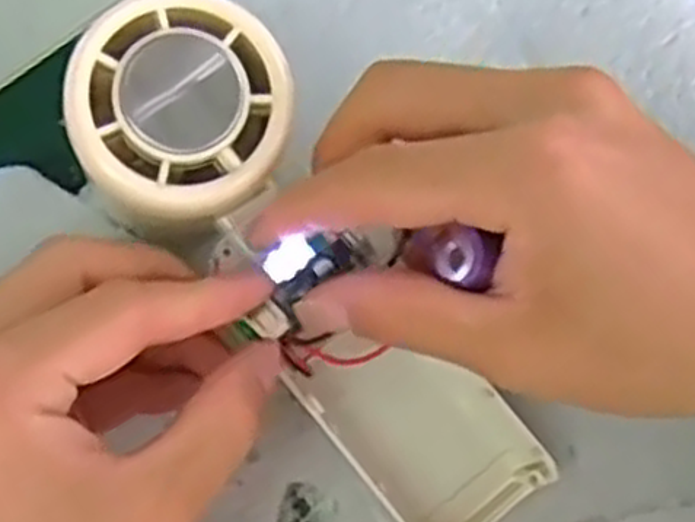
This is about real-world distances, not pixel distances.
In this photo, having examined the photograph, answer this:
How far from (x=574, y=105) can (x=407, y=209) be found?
42 mm

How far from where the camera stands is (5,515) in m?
0.205

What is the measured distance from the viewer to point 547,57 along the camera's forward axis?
0.317 metres

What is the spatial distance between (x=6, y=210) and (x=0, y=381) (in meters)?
0.102

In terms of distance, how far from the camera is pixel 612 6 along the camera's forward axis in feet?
1.050

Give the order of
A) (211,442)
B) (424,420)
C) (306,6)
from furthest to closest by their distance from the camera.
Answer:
(306,6) → (424,420) → (211,442)

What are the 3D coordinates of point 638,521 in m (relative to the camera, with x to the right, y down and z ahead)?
(0.081, 0.072, 0.285)

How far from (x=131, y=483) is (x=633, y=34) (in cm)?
20.4

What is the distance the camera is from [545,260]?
0.219 meters

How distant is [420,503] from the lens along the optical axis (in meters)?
0.281

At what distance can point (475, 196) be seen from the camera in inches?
8.74

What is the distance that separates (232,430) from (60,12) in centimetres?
16.1

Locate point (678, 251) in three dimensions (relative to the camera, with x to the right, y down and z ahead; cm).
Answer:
(7.0, -0.2, 21.8)

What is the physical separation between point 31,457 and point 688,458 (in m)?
0.182

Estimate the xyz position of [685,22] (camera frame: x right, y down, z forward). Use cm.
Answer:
(10.3, -7.3, 31.8)

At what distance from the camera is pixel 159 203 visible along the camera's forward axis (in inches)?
9.68

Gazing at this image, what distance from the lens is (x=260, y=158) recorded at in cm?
25.2

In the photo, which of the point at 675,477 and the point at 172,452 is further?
the point at 675,477

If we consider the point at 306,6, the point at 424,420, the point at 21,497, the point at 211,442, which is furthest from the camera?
the point at 306,6

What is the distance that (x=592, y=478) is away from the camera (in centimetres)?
28.9

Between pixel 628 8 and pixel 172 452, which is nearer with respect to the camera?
pixel 172 452

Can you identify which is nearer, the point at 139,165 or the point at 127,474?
the point at 127,474

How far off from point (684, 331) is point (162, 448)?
0.117 m
